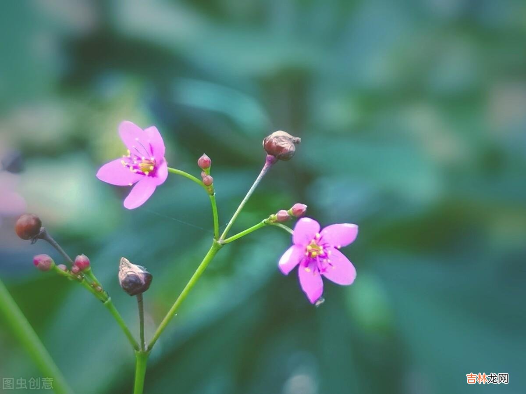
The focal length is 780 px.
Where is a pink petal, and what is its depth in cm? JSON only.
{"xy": [117, 173], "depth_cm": 10.8}
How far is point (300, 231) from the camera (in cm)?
10.1
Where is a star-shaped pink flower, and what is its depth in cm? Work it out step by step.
Pixel: (137, 163)
Opposite edges: (129, 208), (145, 129)
Apparent span = sqrt((145 - 129)^2 + (208 - 129)^2) = 81 px
Real span ≈ 1.1 cm
Distance from the camera = focal length * real span / apparent span = 780 * 1.1 / 81 = 10.6 cm
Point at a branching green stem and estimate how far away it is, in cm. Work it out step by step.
Pixel: (186, 291)
Opposite edges: (147, 349), (218, 242)
Apparent span = sqrt((218 - 147)^2 + (349 - 242)^2) = 128 px
Real span ≈ 1.6 cm
Distance from the camera = focal length * real span / apparent span = 780 * 1.6 / 128 = 9.8 cm
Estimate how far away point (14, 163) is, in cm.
11.0
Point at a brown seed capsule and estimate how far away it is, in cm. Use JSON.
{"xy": [281, 145], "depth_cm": 10.2}
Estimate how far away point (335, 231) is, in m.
0.105
